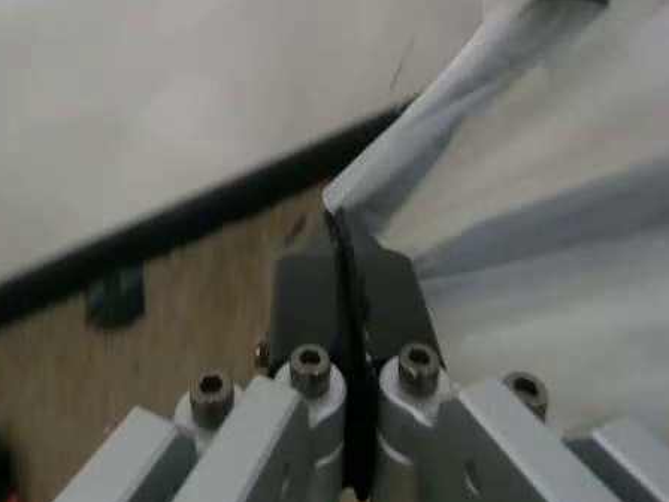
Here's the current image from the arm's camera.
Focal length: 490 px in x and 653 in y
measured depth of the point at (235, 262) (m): 0.527
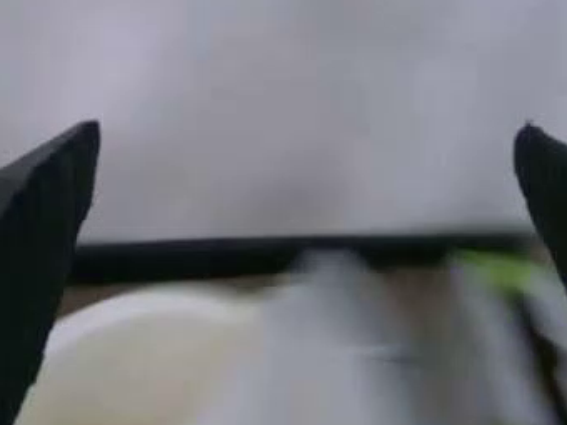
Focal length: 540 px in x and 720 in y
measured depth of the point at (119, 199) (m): 0.546
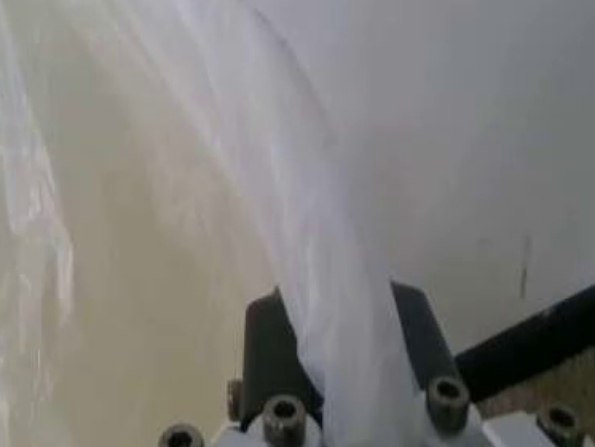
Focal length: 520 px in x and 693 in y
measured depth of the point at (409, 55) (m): 0.356
